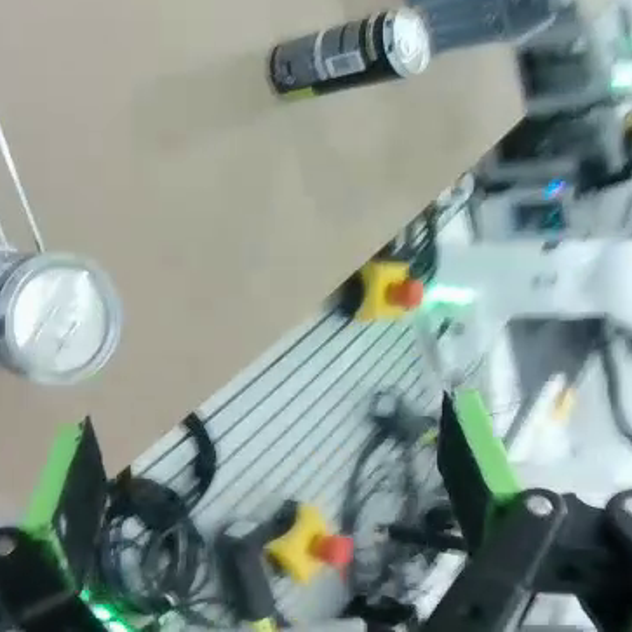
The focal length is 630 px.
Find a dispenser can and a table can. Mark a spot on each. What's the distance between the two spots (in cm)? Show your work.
Dispenser can: pixel (25, 312), depth ≈ 24.3 cm
Table can: pixel (350, 56), depth ≈ 49.6 cm
Difference across the image ≈ 25.1 cm
Depth difference = 49.6 − 24.3 = 25.3 cm
Total distance = √(difference across the image² + depth difference²) = √(25.1² + 25.3²) = 35.6 cm
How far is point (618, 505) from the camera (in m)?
0.101
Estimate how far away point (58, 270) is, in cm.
25.4
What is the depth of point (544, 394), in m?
1.207
